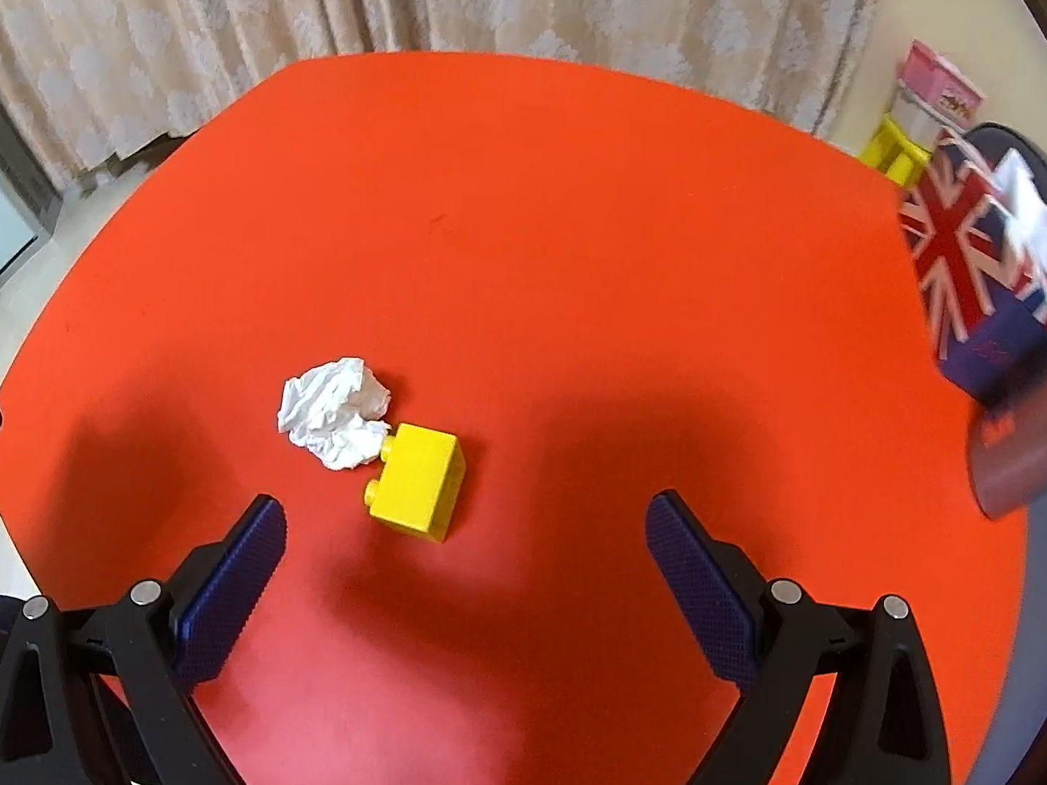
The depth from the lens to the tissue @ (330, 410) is 0.148m.
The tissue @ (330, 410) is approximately 0.039m in width.
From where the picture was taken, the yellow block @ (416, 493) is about 0.132m away.
